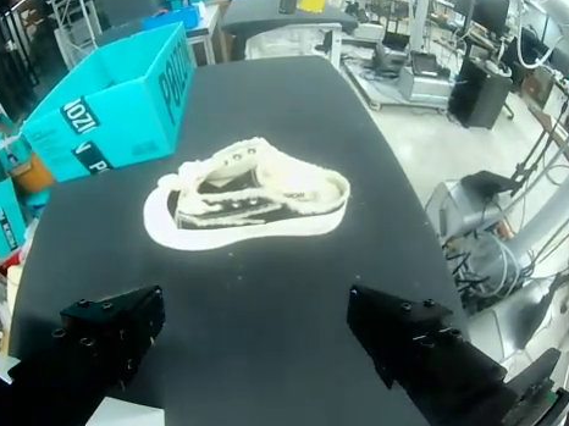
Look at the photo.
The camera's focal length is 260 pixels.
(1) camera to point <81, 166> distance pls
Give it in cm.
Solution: Roughly 36.7 cm from the viewpoint.
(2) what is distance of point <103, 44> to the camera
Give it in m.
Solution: Its depth is about 0.976 m.
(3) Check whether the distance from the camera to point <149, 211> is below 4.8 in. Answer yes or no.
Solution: No.
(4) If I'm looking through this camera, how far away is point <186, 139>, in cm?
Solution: Point <186, 139> sits about 43.7 cm away.
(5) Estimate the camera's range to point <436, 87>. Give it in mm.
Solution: Around 1564 mm.
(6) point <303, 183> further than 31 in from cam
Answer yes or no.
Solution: No.
